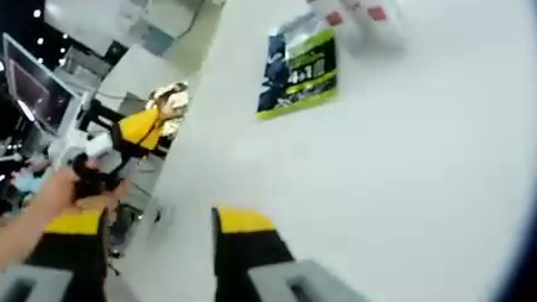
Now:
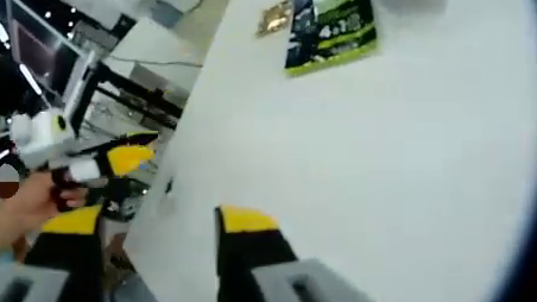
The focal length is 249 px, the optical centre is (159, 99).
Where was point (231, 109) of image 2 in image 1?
[212, 147]
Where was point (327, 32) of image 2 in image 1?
[295, 78]
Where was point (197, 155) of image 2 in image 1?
[184, 188]
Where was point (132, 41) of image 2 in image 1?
[123, 72]
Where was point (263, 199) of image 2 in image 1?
hidden
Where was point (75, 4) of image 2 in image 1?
[67, 30]
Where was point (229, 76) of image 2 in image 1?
[211, 116]
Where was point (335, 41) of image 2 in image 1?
[302, 86]
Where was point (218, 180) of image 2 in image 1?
[201, 210]
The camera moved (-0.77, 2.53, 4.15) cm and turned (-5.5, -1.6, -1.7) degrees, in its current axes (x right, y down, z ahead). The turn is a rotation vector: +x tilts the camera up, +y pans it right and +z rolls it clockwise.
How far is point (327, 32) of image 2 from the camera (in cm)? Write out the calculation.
Match in image 1: (295, 78)
Lens distortion: too large to triangulate
Estimated depth ≈ 21.4 cm
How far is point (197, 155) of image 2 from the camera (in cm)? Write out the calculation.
Match in image 1: (184, 188)
Lens distortion: small
With the camera's turn undone = (184, 188) rotated by (5.5, 1.6, 1.7) degrees = (188, 163)
Disparity in x = 188 - 197 = -9 px, too small to triangulate
Estimated depth ≈ 33.4 cm
